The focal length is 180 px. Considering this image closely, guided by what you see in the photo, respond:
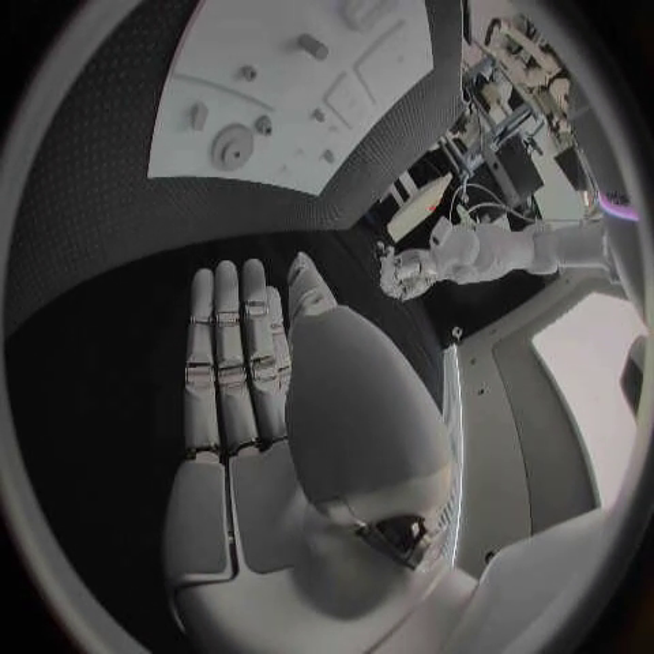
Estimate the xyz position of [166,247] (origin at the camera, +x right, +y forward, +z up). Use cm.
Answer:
(-27.2, 24.0, 11.1)

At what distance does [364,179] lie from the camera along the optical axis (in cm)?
50.6

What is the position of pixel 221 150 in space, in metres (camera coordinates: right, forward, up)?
(-0.138, 0.183, 0.193)

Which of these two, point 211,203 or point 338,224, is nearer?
point 211,203

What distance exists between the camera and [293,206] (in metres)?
0.422

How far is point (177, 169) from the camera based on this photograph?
15.8cm

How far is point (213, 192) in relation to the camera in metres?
0.235

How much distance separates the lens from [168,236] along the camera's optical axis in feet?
0.745

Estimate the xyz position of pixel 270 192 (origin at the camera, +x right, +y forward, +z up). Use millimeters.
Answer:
(-106, 330, 220)

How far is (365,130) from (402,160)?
0.997ft

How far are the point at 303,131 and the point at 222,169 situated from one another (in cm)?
14.1

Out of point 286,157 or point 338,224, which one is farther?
point 338,224

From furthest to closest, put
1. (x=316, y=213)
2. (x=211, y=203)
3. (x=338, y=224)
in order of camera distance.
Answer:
1. (x=338, y=224)
2. (x=316, y=213)
3. (x=211, y=203)

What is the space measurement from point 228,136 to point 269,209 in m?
0.198

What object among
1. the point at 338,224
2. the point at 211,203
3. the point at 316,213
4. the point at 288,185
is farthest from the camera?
the point at 338,224

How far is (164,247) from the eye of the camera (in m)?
0.236

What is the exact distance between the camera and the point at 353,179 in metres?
0.476

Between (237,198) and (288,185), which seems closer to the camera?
(237,198)

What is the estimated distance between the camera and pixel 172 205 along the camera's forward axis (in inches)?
7.60

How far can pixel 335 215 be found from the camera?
629 millimetres

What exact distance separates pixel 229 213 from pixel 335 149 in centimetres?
24.5

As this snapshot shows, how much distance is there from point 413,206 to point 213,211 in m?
1.455

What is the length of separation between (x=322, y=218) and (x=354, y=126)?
12.15 inches
